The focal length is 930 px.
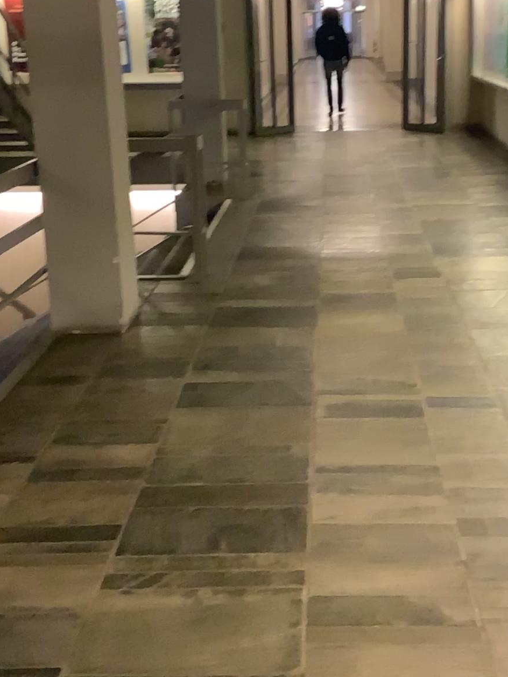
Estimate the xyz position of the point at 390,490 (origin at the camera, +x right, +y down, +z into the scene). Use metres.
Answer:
(0.45, 0.50, 3.14)

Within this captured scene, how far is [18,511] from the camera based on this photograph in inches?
123

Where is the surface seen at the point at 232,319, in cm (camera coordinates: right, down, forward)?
(-11, -10, 496)

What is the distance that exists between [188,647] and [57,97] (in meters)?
2.94

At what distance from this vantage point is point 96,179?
4.63 metres

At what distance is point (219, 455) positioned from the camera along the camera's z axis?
3462 millimetres

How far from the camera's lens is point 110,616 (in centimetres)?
256

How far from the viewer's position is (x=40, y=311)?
4.82m

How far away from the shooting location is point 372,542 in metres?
2.84

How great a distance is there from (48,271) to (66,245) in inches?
8.2

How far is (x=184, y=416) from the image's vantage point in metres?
3.82

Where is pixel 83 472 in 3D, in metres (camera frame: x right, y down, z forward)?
(-0.59, 0.46, 3.37)

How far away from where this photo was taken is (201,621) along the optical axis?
8.28ft

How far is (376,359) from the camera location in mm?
4318
